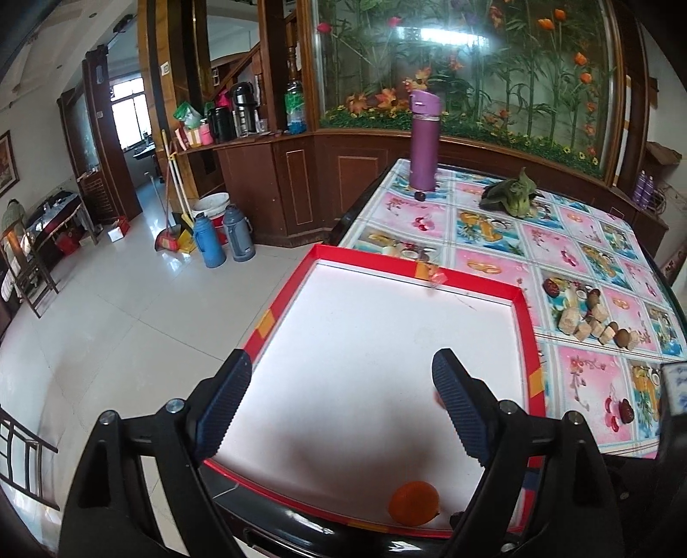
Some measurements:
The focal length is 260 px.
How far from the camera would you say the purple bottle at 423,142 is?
46.7 centimeters

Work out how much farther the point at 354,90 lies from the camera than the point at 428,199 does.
63.6 centimeters

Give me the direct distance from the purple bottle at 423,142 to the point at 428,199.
12.3 centimeters

